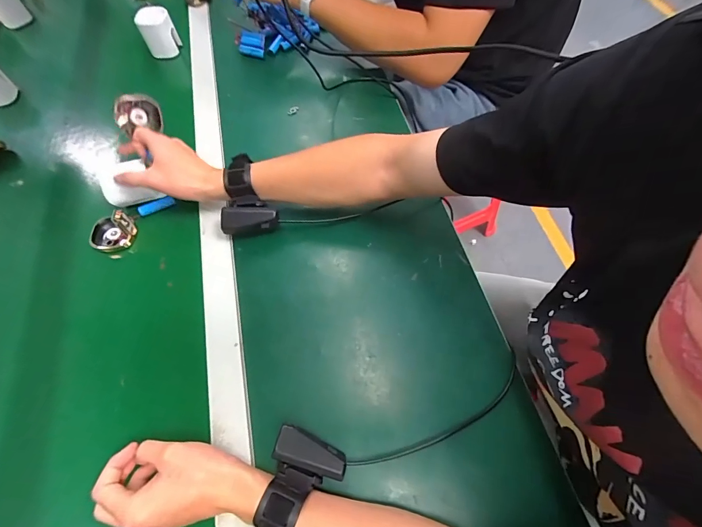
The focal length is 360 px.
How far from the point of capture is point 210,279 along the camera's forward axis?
0.462 m

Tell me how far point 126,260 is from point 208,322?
0.175m

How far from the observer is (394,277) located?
45.9cm

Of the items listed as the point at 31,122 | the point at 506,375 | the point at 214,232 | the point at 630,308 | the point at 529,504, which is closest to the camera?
the point at 630,308

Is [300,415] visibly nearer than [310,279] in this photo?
Yes

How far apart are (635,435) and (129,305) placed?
0.530 m

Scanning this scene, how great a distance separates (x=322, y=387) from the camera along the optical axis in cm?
39.6

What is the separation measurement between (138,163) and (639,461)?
1.960 ft

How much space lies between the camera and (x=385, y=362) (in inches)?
15.94

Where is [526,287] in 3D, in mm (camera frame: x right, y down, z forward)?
(299, 41, 609)

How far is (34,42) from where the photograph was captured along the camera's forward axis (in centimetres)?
86.4

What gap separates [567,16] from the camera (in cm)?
64.0

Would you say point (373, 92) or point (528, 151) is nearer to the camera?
point (528, 151)

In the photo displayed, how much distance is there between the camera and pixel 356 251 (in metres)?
0.482

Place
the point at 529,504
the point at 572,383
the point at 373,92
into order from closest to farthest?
1. the point at 572,383
2. the point at 529,504
3. the point at 373,92

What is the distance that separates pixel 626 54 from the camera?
0.674ft

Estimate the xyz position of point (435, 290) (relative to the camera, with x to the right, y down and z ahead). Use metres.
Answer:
(0.105, 0.033, 0.443)

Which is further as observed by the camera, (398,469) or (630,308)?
(398,469)

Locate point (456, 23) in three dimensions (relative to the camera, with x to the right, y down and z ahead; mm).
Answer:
(159, -362, 538)

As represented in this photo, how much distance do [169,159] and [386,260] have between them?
0.304m

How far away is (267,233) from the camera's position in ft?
1.623

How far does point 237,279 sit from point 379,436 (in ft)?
0.819

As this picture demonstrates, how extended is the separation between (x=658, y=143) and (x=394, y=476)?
0.339 metres
